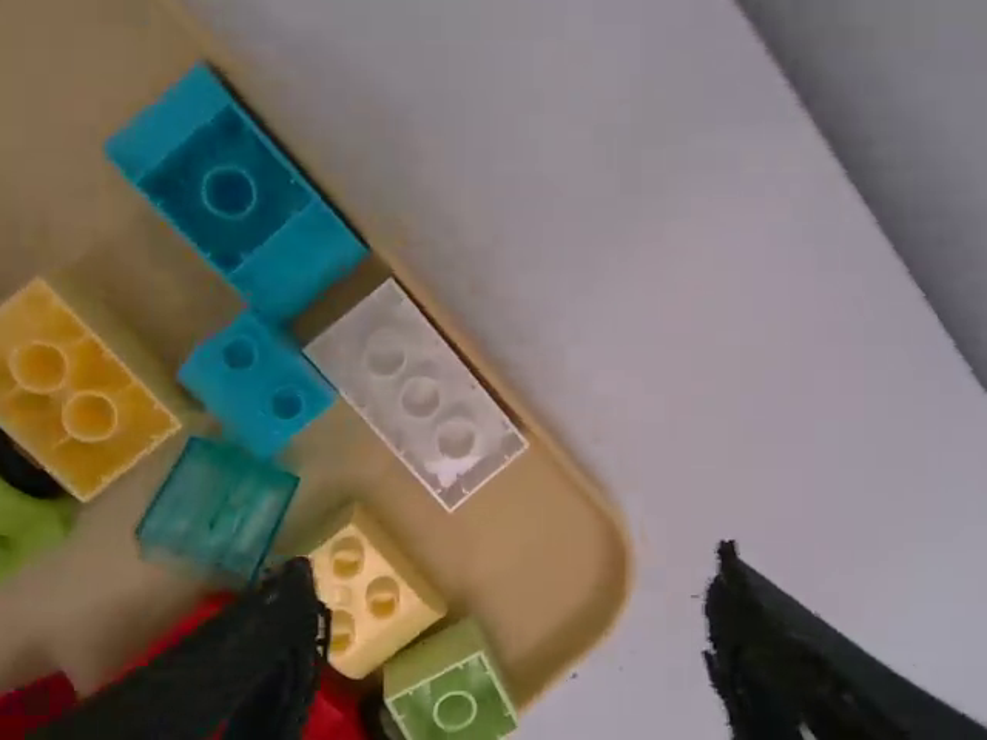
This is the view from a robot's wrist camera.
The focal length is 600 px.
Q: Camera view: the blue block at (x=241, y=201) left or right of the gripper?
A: left
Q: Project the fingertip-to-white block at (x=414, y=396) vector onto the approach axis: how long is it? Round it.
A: 3 in
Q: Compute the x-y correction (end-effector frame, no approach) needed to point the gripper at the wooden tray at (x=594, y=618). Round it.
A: 1 in right and 4 in down
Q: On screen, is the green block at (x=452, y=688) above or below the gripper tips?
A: below
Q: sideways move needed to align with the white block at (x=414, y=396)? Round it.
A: 1 in left
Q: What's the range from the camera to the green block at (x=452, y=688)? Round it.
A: 7 in
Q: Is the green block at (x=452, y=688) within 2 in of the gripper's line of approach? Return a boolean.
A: false
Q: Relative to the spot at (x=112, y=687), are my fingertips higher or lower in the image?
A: higher
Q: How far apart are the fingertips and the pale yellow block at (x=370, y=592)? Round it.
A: 4 in
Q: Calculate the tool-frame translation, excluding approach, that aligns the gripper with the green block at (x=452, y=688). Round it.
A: 1 in left and 4 in down
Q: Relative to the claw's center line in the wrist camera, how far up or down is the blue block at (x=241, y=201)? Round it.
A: 2 in up
